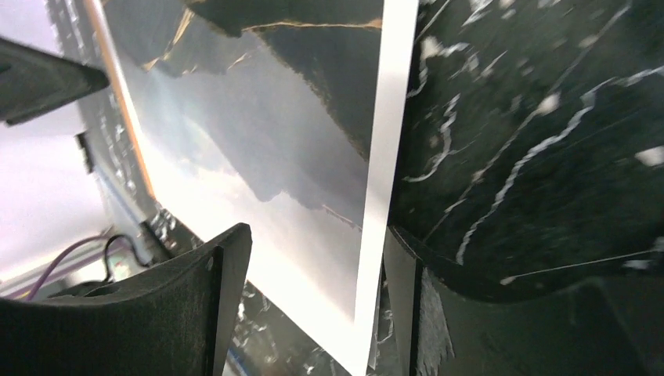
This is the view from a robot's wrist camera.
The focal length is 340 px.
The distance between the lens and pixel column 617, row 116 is 3.3 inches.
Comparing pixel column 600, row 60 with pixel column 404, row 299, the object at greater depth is pixel column 404, row 299.
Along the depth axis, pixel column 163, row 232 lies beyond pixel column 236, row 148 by 9.3 inches.
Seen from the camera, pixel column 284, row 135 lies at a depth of 7.0 inches.
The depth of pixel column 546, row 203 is 4.1 inches.
